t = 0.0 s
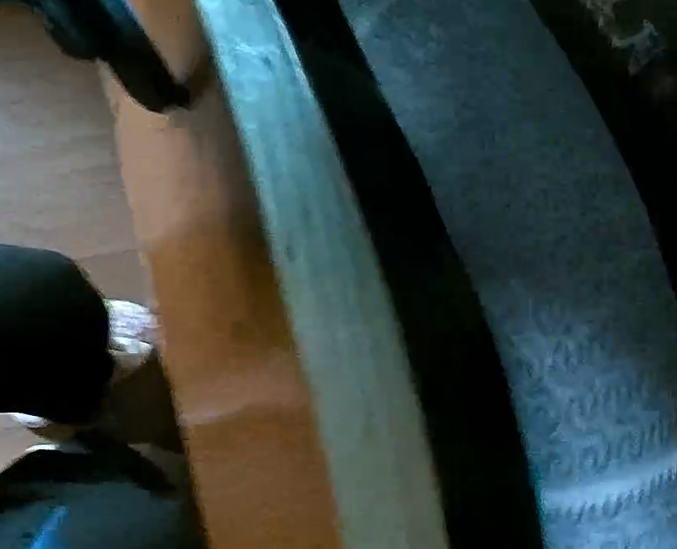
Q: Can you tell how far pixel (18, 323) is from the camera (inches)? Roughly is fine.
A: 11 in
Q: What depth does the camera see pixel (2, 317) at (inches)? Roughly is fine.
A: 11 in
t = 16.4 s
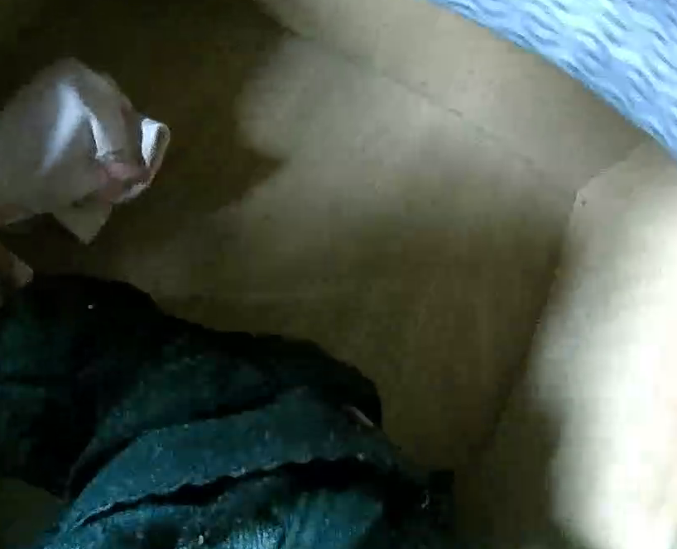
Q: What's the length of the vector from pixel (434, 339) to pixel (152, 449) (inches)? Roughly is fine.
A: 6 in
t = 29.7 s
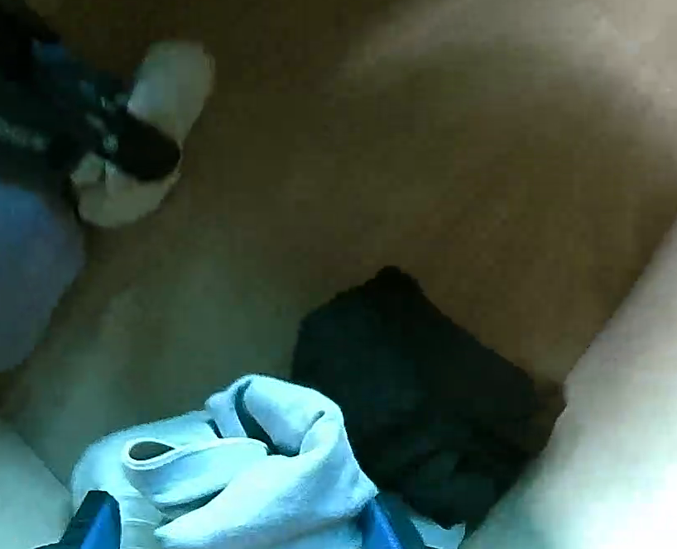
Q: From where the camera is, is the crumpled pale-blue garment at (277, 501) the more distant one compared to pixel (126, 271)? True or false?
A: False
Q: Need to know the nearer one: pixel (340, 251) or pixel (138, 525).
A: Pixel (138, 525)
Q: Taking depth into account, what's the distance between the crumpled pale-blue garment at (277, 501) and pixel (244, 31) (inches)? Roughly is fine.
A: 6 in
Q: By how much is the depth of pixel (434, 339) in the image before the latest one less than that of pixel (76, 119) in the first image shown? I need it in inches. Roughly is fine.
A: 26 in
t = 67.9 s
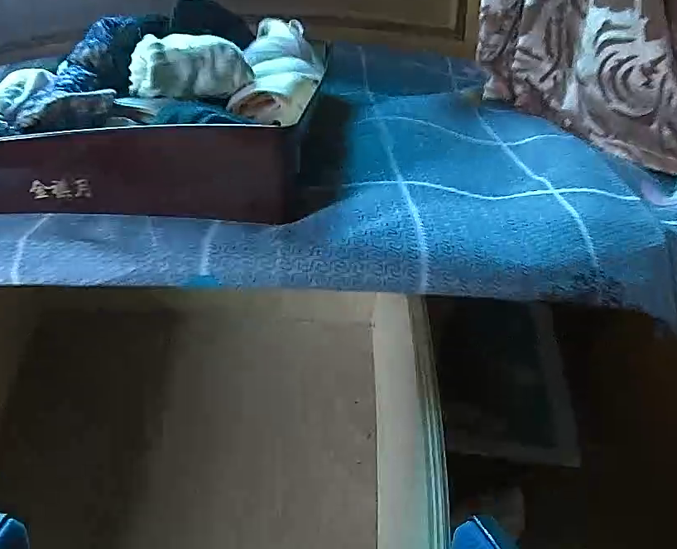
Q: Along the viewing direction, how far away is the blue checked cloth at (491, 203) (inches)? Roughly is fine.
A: 12 in
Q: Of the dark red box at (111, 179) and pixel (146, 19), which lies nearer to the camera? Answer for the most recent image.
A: The dark red box at (111, 179)
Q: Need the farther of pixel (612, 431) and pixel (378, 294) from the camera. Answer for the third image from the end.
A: Pixel (378, 294)
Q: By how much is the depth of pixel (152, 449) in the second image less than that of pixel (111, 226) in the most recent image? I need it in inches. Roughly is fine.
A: 7 in
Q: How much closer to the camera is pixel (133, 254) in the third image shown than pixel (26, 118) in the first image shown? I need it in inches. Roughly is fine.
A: 27 in
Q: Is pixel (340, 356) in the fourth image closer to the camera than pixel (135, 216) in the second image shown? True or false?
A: False
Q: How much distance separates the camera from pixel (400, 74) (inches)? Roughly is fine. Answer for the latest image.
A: 21 in
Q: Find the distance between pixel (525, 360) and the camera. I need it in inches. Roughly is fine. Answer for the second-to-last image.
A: 7 in
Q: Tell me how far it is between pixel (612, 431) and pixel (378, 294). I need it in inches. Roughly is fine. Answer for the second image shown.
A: 4 in
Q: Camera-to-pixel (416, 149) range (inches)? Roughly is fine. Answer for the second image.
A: 9 in
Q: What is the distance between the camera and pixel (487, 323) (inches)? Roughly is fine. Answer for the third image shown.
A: 7 in
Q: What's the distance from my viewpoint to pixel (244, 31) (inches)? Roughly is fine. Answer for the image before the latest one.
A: 7 in
